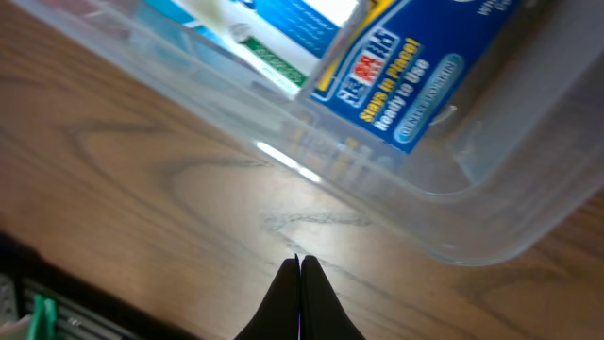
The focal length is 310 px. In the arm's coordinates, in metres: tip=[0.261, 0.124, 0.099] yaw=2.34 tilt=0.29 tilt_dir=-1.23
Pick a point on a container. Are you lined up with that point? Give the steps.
Container: pixel (502, 170)
Where the gripper would land: (345, 171)
Gap right in the picture: about 0.089 m
Gap up in the picture: about 0.010 m
Picture right, in the arm's axes = (cos(yaw), sin(yaw)) = (cos(2.34), sin(2.34)) = (-0.696, 0.718)
Picture up, in the arm's axes = (-sin(yaw), cos(yaw)) = (-0.718, -0.696)
Move = gap right * picture right + gap up * picture up = 0.089 * (-0.696, 0.718) + 0.010 * (-0.718, -0.696) = (-0.069, 0.057) m
New position = tip + move = (0.261, 0.124) + (-0.069, 0.057) = (0.192, 0.181) m
Length of the move = sqrt((-0.069)^2 + 0.057^2) = 0.089 m
Lined up (within 0.02 m)? 0.089 >= 0.02, so no
